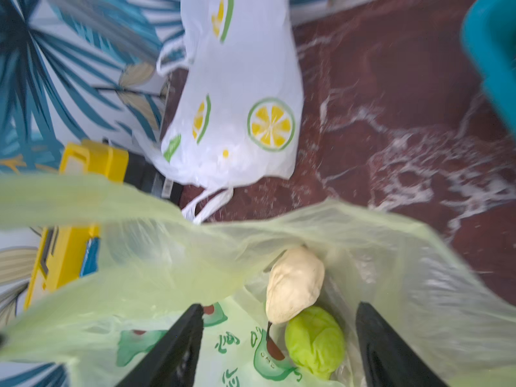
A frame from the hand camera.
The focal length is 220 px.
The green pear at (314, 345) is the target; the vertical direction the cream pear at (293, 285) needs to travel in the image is down.
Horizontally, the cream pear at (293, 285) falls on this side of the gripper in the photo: right
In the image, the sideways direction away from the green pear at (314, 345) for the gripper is left.
